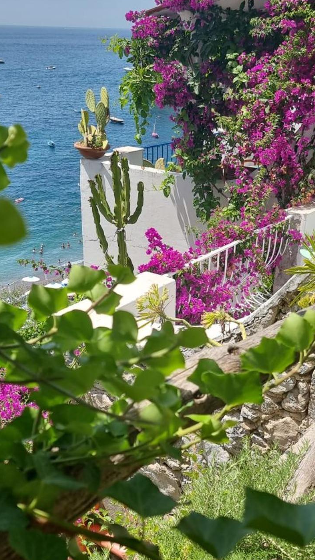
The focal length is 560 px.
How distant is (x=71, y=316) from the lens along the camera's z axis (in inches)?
11.9

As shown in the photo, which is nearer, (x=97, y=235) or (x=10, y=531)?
(x=10, y=531)

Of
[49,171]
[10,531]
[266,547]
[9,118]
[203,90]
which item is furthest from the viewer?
[9,118]

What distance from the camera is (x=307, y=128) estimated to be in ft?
15.3

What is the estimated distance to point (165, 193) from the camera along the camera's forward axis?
18.8 ft

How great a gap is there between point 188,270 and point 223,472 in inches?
114

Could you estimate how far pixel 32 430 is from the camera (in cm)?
30

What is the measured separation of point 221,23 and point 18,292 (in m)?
6.72

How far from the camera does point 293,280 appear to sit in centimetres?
320

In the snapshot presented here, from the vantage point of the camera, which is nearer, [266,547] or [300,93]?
[266,547]

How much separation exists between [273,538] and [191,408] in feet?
2.29

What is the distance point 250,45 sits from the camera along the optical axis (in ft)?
16.2

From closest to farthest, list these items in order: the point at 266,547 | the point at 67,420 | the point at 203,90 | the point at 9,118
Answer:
the point at 67,420, the point at 266,547, the point at 203,90, the point at 9,118

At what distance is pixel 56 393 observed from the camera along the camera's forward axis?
0.92 feet

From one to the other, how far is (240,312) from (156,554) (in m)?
3.97

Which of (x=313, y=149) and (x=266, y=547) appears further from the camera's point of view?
(x=313, y=149)

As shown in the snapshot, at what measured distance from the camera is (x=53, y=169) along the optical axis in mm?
24946

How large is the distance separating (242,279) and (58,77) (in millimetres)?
46557

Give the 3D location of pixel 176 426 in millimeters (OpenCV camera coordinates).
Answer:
(9, 70, 266)

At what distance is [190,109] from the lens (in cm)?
533

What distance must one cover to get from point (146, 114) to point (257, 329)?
312 centimetres

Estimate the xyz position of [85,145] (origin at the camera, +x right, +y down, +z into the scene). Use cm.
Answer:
(-81, -152, 641)

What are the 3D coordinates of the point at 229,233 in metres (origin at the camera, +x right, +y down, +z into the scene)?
(0.57, -0.37, 4.48)
